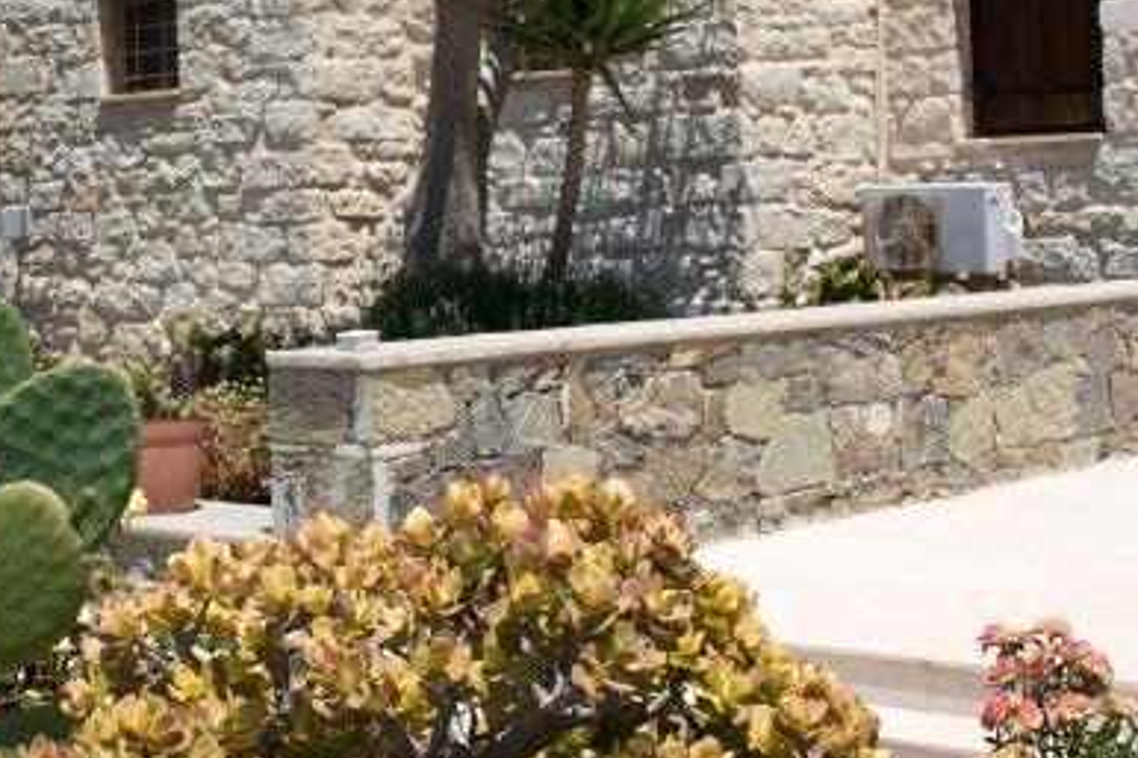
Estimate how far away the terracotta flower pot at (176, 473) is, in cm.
928.1
